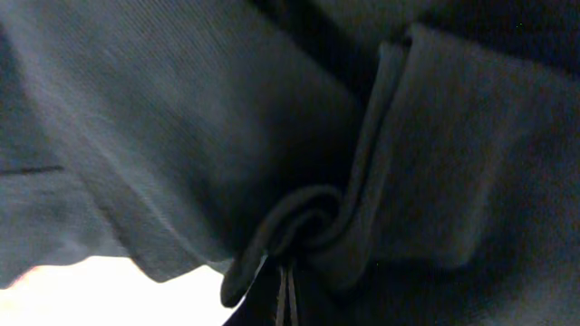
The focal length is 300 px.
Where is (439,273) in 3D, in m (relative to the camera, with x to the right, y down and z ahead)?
(0.052, 0.038, 0.100)

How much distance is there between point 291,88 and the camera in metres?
0.08

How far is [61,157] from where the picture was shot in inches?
3.30

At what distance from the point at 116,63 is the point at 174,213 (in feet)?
0.14

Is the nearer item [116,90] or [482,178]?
[116,90]

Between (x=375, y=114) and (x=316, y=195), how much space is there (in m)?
0.03

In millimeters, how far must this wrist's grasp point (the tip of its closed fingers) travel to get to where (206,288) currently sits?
62

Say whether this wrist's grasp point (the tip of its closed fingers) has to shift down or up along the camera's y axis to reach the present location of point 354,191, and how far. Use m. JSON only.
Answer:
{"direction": "up", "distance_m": 0.026}

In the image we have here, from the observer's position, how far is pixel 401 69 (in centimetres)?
8.3

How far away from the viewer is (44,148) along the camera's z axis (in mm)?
84

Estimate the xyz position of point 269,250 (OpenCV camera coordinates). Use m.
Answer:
(-0.005, 0.026, 0.087)

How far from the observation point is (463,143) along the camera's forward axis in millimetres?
92

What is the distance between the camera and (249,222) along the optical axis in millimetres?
89

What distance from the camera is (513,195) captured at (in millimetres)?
96

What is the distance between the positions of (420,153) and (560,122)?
0.04 metres

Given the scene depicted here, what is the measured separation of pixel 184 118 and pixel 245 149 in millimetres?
18

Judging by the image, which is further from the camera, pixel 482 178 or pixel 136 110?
pixel 482 178

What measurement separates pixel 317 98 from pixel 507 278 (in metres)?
0.09

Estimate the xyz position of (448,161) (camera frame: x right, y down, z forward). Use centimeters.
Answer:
(5.1, 0.0, 9.2)

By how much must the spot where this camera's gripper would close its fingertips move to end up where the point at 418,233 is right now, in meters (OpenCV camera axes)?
(0.043, -0.011, 0.001)

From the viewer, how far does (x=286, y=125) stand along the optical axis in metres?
0.08

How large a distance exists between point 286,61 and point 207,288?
0.11 meters

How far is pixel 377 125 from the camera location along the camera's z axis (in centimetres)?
8.6

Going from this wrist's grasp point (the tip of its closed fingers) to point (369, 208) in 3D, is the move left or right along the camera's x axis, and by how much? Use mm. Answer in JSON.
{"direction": "right", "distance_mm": 25}
